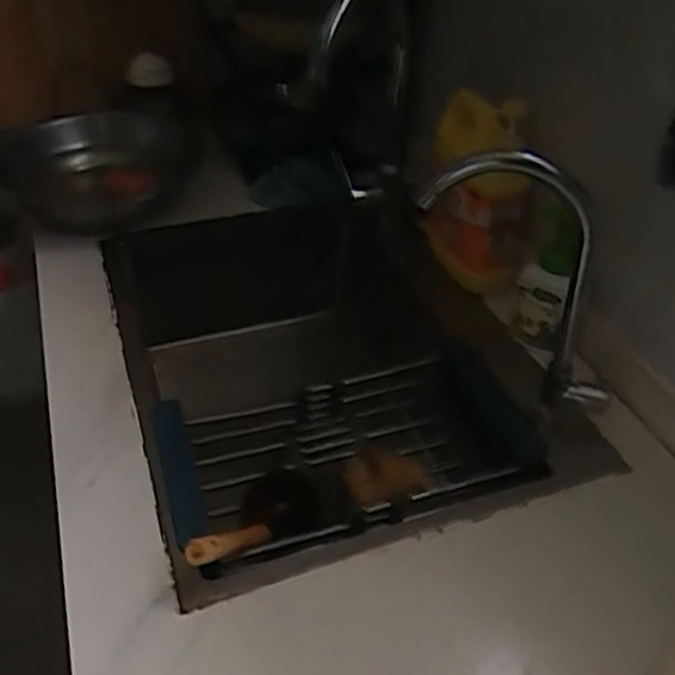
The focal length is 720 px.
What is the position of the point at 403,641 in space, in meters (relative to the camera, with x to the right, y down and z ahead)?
(0.053, 0.241, 0.574)

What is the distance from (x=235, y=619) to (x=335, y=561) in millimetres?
99

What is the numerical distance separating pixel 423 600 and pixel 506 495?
0.485 feet

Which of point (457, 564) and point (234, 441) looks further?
point (234, 441)

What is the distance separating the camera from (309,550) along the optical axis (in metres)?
0.652

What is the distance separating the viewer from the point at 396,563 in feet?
2.047

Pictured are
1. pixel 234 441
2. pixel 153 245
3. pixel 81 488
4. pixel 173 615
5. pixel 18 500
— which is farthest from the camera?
pixel 18 500

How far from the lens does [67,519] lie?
66.6 centimetres

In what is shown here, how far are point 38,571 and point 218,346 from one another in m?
0.968

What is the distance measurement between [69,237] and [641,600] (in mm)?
848

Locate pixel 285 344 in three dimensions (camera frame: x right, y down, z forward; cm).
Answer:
(-8.2, 1.0, 114.5)

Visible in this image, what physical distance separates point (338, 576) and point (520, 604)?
153mm

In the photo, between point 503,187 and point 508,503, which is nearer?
point 508,503

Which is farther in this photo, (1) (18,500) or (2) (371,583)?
(1) (18,500)

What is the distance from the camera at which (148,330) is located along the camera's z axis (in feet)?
3.567

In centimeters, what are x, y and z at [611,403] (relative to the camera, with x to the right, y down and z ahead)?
(27.3, 6.6, 72.0)

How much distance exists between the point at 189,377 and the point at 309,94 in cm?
47.2

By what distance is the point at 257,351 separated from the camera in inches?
44.78

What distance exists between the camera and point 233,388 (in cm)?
111.5

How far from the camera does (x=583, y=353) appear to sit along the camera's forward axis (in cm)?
81.5

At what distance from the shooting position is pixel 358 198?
1.057m

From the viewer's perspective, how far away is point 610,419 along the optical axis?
0.718 metres

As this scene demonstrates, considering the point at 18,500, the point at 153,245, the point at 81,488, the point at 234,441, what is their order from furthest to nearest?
the point at 18,500 > the point at 153,245 > the point at 234,441 > the point at 81,488
